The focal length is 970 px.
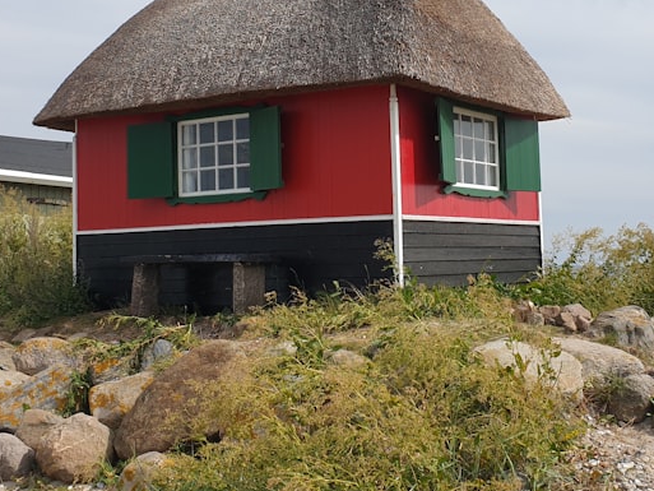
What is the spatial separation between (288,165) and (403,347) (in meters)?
5.33

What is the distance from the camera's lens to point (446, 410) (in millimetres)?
5255

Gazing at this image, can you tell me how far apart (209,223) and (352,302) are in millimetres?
2807

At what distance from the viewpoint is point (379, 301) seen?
367 inches

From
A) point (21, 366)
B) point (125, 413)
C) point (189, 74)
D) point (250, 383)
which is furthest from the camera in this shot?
point (189, 74)

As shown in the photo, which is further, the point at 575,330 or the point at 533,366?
the point at 575,330

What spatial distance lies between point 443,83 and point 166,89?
3305 mm

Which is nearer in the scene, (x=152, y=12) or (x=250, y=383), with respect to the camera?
(x=250, y=383)

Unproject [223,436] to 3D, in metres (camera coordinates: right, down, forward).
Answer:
(-0.60, 1.12, 5.90)

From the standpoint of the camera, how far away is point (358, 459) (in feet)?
16.1

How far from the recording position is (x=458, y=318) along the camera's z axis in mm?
7746

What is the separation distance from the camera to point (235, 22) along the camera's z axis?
38.0 feet

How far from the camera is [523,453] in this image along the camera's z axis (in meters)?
5.21

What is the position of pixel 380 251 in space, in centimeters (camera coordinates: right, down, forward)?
(56, 6, 1022)

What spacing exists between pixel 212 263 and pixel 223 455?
247 inches

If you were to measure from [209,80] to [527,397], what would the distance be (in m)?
6.67

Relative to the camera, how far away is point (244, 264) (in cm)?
1044

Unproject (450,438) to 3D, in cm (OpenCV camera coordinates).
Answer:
(65, 100, 515)

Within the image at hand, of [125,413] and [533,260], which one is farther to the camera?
[533,260]

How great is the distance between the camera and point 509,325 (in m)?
7.05

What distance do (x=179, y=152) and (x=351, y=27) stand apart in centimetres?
276

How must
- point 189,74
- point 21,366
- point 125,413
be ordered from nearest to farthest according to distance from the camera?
point 125,413
point 21,366
point 189,74

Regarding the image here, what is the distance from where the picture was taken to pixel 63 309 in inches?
486
